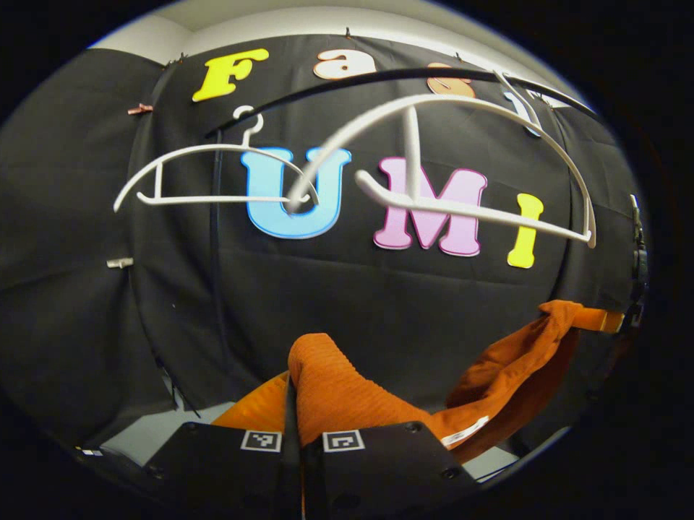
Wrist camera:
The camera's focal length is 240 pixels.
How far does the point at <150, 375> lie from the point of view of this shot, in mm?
601 mm
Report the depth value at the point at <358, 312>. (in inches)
26.8 in
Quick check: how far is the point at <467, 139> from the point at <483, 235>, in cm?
34.8 cm
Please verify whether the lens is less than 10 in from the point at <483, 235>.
no
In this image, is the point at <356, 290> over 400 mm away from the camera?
yes
